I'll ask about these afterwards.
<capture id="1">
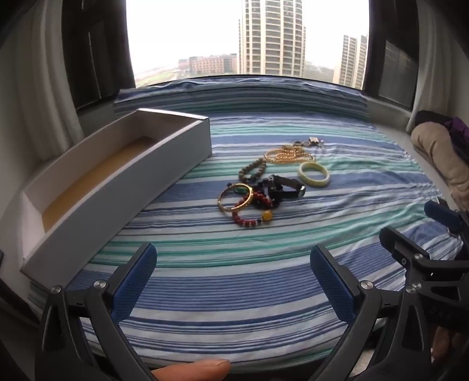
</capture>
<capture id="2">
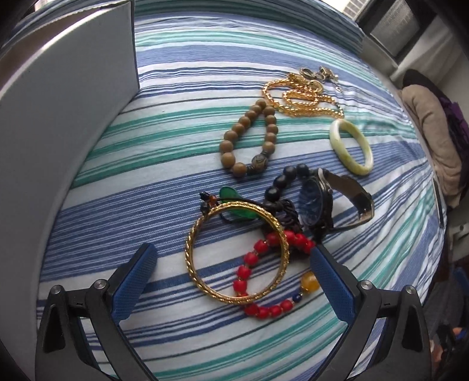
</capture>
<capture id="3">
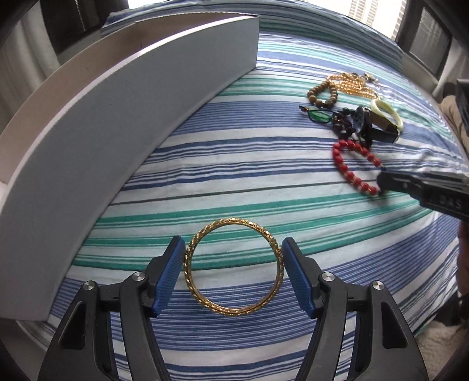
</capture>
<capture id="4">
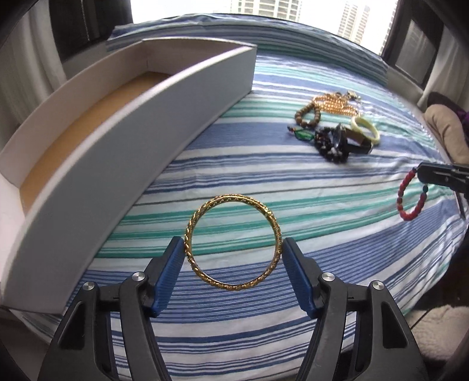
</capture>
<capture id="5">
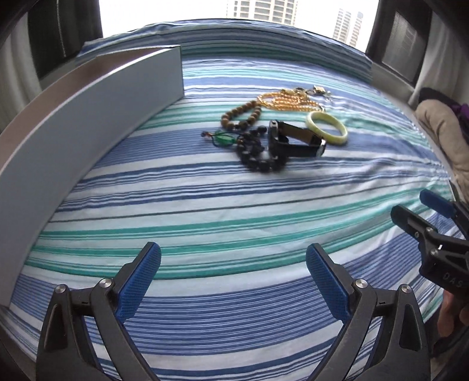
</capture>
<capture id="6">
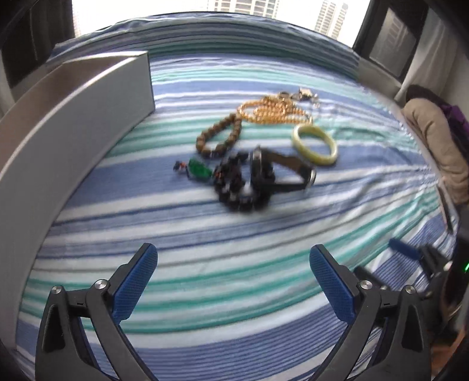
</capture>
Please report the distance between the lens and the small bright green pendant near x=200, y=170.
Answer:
About 19.3 cm
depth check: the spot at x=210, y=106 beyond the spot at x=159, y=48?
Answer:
No
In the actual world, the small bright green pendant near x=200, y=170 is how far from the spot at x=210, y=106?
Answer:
About 13.1 cm
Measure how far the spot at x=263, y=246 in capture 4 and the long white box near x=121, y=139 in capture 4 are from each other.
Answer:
About 16.5 cm
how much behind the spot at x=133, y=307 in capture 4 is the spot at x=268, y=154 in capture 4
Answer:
About 18.7 cm
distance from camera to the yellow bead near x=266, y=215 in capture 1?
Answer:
About 29.6 cm
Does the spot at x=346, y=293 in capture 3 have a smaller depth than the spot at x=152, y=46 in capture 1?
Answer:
Yes
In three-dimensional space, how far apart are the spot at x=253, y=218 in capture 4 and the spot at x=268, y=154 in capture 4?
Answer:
About 9.3 cm
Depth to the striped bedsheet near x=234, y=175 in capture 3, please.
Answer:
About 16.1 cm
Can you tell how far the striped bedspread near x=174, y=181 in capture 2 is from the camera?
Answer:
About 12.6 cm
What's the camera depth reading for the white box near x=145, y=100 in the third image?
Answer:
About 12.7 cm
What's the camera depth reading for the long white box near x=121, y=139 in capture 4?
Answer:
About 13.1 cm
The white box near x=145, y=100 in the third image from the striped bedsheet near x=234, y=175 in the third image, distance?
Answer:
About 10.2 cm
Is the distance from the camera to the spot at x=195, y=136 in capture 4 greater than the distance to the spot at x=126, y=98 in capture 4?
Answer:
No
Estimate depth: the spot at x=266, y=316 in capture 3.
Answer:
About 10.8 cm
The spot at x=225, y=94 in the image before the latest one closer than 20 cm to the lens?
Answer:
No
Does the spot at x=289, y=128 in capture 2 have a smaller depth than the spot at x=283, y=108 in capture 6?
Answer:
Yes
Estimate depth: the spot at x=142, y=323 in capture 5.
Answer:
About 10.3 cm
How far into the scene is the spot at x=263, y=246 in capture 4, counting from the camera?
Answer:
About 17.3 cm
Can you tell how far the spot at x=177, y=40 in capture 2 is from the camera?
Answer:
About 19.1 cm
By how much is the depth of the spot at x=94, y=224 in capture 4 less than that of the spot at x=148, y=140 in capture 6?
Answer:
7.4 cm
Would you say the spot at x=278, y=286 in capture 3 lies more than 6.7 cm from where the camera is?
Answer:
Yes
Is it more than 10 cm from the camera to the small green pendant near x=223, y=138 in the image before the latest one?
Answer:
Yes
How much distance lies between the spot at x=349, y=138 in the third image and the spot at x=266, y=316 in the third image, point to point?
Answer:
About 21.1 cm
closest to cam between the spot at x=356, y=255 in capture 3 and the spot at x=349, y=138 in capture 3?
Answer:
The spot at x=356, y=255 in capture 3
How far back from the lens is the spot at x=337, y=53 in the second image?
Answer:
About 35.1 cm
